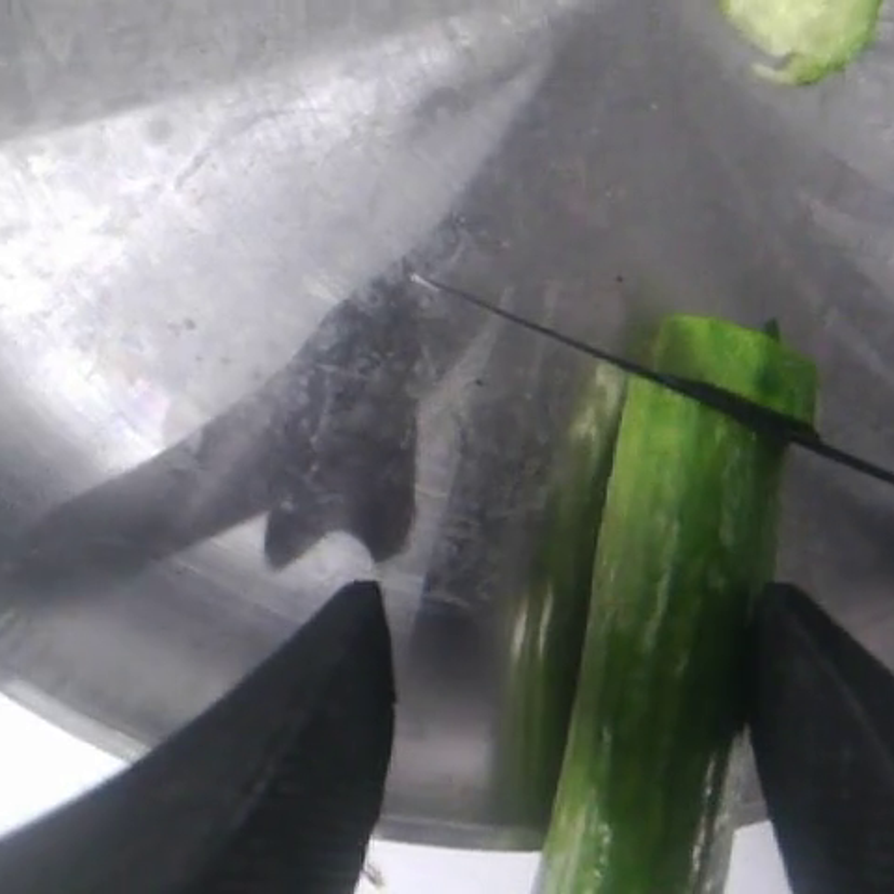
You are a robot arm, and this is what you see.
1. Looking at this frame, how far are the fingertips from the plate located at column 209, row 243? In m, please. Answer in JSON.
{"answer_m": 0.070}
